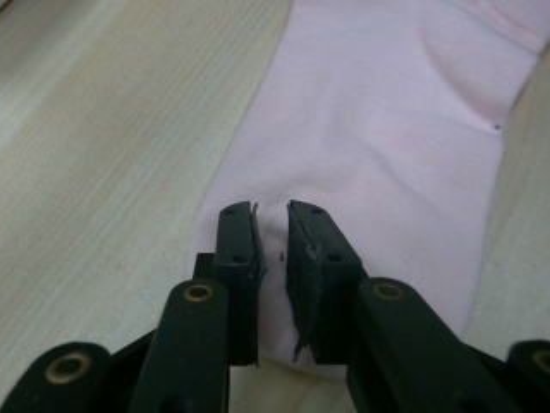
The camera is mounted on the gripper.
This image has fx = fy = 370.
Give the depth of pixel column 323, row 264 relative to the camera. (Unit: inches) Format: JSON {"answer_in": 2.9}
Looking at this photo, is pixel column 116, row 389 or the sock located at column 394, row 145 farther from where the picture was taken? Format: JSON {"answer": "sock located at column 394, row 145"}
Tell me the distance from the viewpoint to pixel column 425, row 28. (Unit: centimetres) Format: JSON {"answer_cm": 14.0}
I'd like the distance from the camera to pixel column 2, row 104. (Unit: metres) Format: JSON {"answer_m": 0.129}
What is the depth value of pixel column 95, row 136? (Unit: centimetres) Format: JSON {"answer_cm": 12.6}
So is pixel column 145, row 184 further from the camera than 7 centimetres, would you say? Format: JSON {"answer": true}
